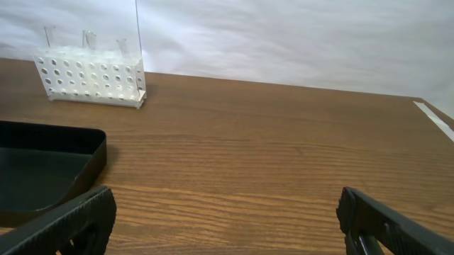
**Question:** From the tips of the fingers, how far is it to the black tray at pixel x=52, y=155, in cm? Format: JSON
**Answer:** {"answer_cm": 34.1}

